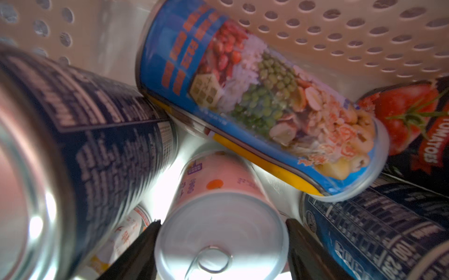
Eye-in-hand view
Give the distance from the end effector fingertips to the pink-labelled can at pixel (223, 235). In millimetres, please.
I'd put it at 18mm.
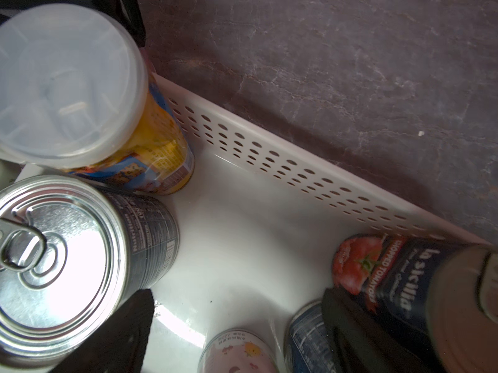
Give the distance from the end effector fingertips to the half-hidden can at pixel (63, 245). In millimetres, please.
I'd put it at 93mm.
